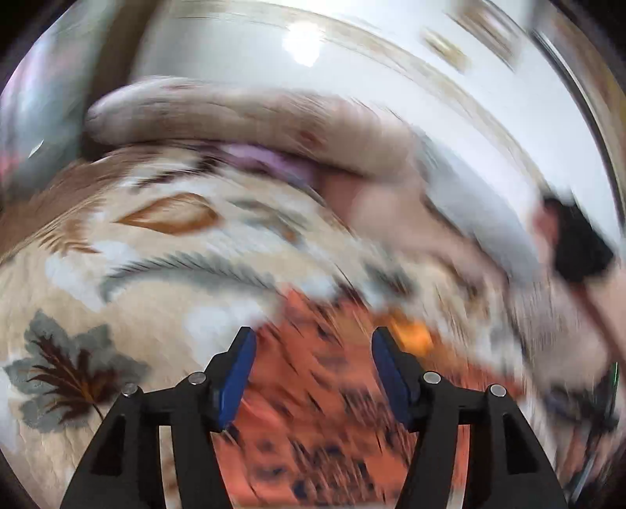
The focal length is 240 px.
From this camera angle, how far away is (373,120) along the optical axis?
1.191 ft

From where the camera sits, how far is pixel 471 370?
0.332 metres

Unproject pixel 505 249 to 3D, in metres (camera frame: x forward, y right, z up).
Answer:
(0.564, 0.596, 0.062)

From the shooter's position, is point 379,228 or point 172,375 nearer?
point 172,375

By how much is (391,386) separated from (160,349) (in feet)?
0.652

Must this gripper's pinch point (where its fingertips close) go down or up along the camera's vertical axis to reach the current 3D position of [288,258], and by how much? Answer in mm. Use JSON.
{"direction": "up", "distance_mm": 52}

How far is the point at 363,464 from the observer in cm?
15.6

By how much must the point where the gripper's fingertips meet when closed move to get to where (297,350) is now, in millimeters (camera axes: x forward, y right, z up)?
(86, -14, -41)

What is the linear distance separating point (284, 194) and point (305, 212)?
59mm

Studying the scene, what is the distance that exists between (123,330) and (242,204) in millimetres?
313

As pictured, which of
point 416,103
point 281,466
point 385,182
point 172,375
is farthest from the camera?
point 416,103

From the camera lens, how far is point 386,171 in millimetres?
455

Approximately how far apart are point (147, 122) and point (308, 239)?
426 mm

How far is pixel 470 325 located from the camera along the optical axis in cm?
48.7

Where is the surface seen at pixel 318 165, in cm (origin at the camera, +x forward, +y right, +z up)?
(54.7, 1.6, 25.3)

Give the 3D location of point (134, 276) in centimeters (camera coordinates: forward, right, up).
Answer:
(22.1, -20.3, -0.8)

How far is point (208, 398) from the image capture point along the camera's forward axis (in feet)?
0.223

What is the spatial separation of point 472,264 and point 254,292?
0.638 m

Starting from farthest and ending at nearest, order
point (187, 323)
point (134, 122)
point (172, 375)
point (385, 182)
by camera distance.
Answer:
point (385, 182) > point (134, 122) > point (187, 323) > point (172, 375)

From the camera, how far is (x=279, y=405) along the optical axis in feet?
0.553

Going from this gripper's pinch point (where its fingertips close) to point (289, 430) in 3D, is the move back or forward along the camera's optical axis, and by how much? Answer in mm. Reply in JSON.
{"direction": "forward", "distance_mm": 25}

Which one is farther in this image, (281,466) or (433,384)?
(281,466)

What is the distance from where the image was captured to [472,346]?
0.418m

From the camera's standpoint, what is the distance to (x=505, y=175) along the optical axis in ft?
2.381

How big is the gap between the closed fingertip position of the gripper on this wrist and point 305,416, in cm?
9.7

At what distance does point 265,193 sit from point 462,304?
56.2cm

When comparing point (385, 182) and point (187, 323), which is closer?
point (187, 323)
